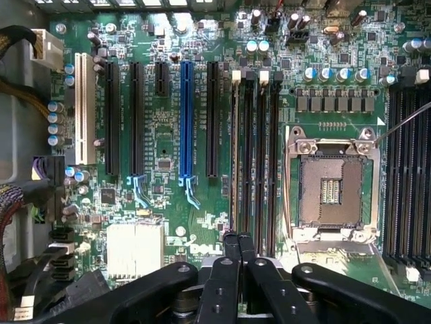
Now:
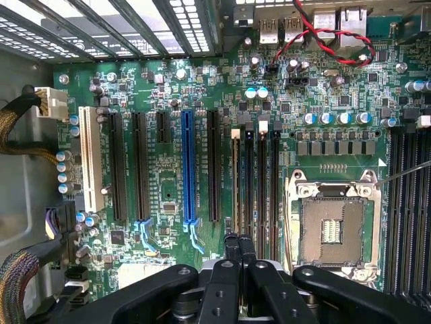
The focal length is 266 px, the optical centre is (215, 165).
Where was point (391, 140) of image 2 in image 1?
[390, 98]
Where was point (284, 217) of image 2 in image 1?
[283, 176]
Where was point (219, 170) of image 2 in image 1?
[218, 125]
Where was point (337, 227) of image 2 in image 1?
[336, 187]
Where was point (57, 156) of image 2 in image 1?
[49, 107]
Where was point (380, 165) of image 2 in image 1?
[379, 123]
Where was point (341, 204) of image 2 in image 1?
[341, 162]
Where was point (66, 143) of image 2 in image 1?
[59, 95]
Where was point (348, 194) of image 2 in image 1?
[347, 152]
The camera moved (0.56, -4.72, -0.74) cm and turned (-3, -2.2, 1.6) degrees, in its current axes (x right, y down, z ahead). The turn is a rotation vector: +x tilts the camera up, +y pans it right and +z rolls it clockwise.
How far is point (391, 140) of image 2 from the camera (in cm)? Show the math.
In image 1: (390, 98)
Lens distortion: small
With the camera's turn undone = (390, 98) rotated by (3, 2.2, -1.6) degrees = (406, 76)
Disparity in y = 76 − 140 = -64 px
Pixels from centre = 76 − 165 = -89 px
Depth = (focal length × move down − pixels from centre × move ahead) / disparity = (266 × (-4.72) − (-89) × (-0.74)) / (-64) = (-1255.52 − 65.86) / (-64) = -1321.38 / (-64) = 20.6 cm
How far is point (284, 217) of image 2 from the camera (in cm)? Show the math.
In image 1: (283, 176)
Lens distortion: small
With the camera's turn undone = (283, 176) rotated by (3, 2.2, -1.6) degrees = (294, 160)
Disparity in y = 160 − 217 = -57 px
Pixels from centre = 160 − 165 = -5 px
Depth = (focal length × move down − pixels from centre × move ahead) / disparity = (266 × (-4.72) − (-5) × (-0.74)) / (-57) = (-1255.52 − 3.7) / (-57) = -1259.22 / (-57) = 22.1 cm
